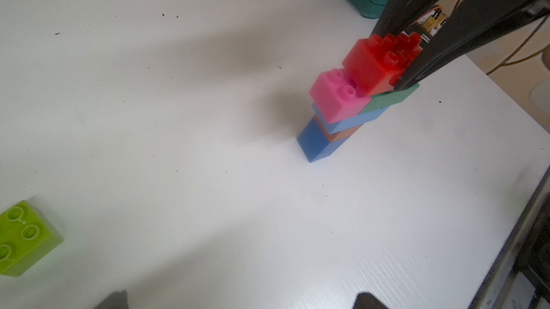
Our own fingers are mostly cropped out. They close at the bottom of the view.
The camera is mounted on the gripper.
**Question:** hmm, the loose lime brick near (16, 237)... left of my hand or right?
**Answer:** Left.

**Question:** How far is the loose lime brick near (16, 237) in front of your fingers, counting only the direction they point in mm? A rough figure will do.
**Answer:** 50 millimetres.

